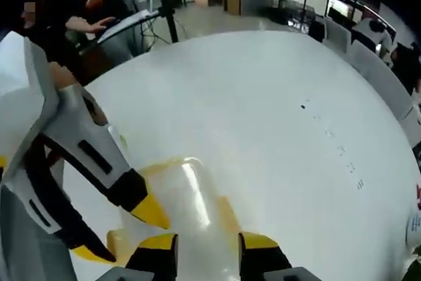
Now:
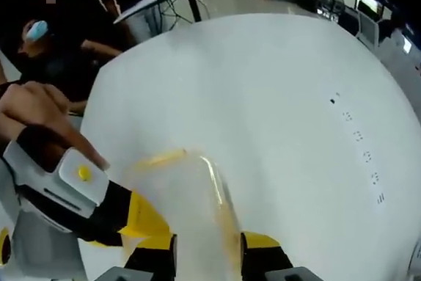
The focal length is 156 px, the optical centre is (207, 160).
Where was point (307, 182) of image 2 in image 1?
[290, 176]
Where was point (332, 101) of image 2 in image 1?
[303, 107]
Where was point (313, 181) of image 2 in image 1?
[295, 175]
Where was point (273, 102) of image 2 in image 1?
[251, 111]
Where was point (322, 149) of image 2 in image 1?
[299, 147]
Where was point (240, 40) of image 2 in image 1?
[218, 58]
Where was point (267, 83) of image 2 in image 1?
[244, 95]
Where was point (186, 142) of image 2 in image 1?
[176, 153]
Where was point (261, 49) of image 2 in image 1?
[237, 65]
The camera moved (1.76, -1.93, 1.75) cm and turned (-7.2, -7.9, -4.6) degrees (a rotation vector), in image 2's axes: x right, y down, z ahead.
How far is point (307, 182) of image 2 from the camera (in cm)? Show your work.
Same point in image 1: (290, 176)
Lens distortion: too large to triangulate
Depth ≈ 18.0 cm
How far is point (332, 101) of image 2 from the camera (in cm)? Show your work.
Same point in image 1: (303, 107)
Lens distortion: too large to triangulate
Depth ≈ 21.0 cm
